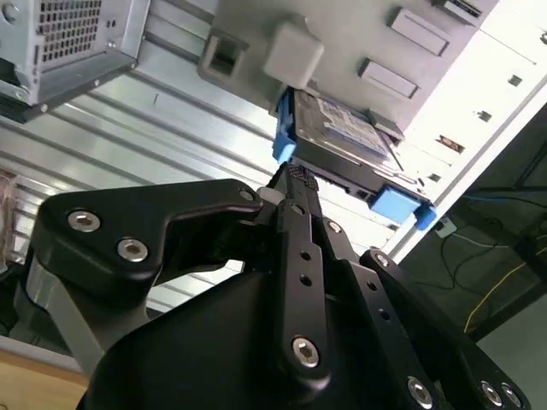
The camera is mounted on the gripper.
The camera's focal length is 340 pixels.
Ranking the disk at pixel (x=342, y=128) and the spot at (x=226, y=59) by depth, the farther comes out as the spot at (x=226, y=59).
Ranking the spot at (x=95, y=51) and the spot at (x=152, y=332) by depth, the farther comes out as the spot at (x=95, y=51).
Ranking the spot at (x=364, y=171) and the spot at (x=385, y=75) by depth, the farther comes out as the spot at (x=385, y=75).
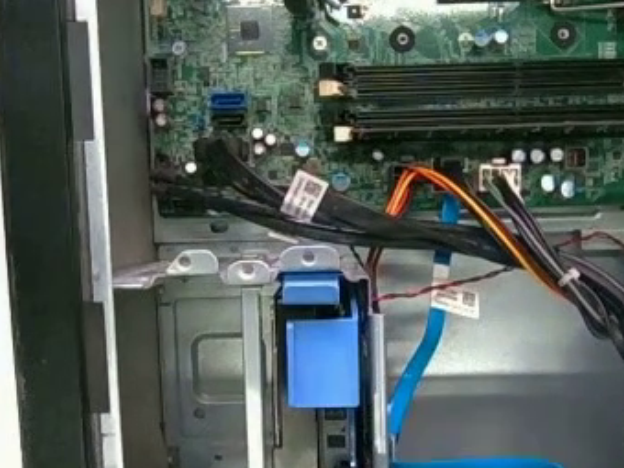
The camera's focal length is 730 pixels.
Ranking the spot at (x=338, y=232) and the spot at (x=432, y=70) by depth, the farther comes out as the spot at (x=432, y=70).
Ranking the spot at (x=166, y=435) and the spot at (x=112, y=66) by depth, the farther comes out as the spot at (x=166, y=435).
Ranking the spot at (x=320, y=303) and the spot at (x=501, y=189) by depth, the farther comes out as the spot at (x=501, y=189).
